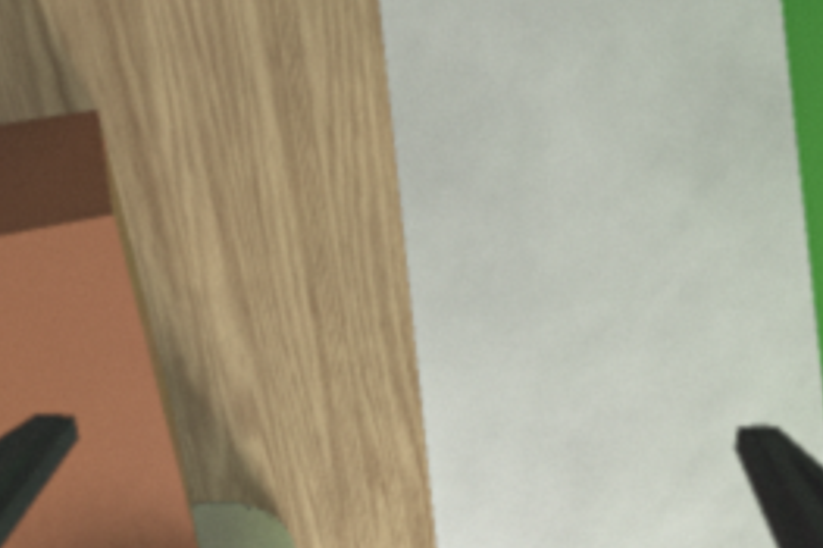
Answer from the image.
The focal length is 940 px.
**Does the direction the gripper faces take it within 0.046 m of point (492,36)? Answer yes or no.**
Yes.

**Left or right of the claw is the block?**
left

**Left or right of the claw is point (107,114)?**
left

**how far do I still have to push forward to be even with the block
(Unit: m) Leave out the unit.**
0.057

